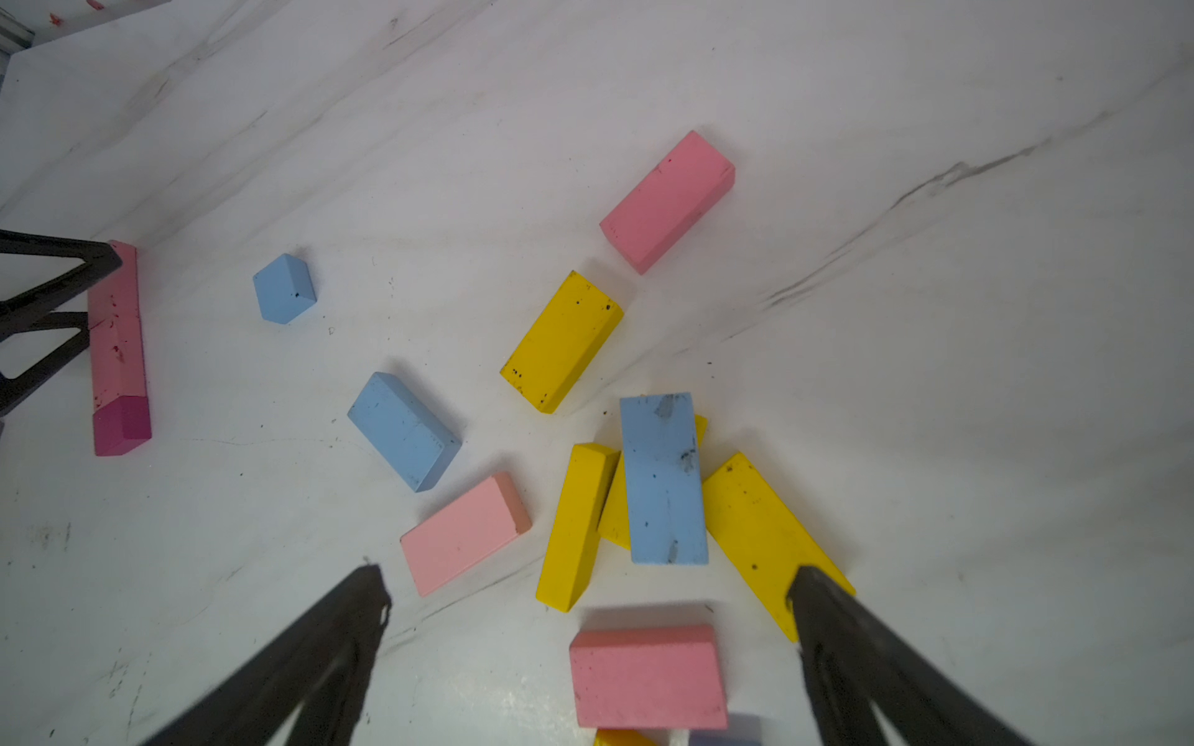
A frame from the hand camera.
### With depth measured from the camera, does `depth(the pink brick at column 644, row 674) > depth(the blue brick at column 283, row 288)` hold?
no

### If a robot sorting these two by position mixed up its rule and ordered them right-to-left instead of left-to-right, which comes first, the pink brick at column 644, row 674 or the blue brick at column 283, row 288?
the pink brick

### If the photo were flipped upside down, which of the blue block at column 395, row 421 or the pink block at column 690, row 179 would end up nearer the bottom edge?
the pink block

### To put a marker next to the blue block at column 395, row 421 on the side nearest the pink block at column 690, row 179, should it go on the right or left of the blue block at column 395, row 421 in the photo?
right

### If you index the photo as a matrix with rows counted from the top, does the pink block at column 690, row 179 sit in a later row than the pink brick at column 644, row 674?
no

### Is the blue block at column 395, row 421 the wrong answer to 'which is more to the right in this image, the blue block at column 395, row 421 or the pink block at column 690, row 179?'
yes

